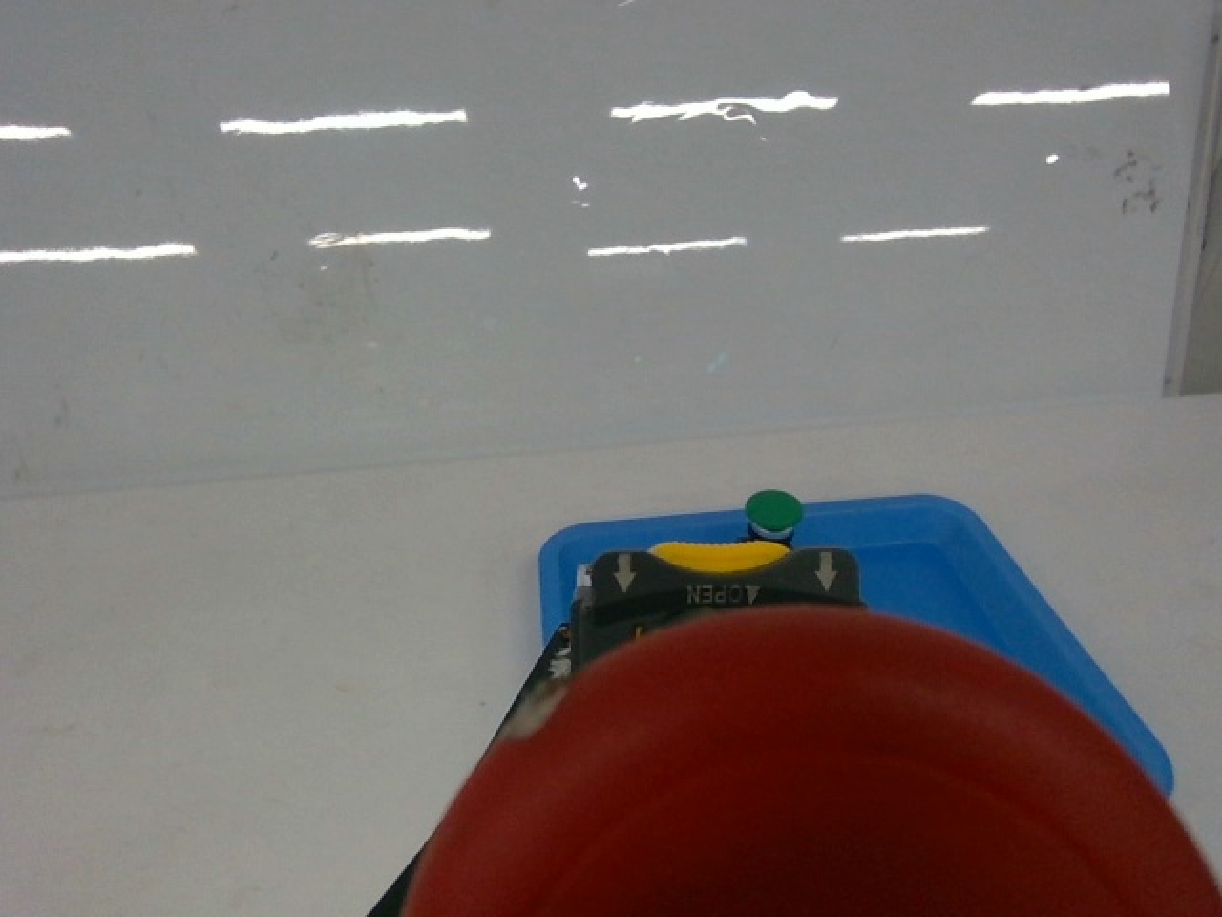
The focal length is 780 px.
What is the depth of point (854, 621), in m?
0.092
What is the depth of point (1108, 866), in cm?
8.2
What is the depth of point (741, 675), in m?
0.071
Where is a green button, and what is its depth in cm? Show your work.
Pixel: (774, 511)
Edges: (745, 511), (802, 511)
Size in pixels = 802 - 745 = 57 px
True size: about 3.8 cm
Distance = focal length * true size / size in pixels = 780 * 3.8 / 57 = 52.0 cm
